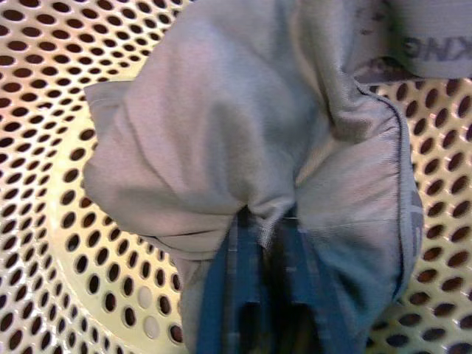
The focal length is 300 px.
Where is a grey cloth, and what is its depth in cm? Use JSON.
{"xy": [243, 112], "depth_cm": 9.3}
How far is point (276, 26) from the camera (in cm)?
10.4
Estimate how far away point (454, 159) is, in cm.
13.9
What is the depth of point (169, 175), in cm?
10.5
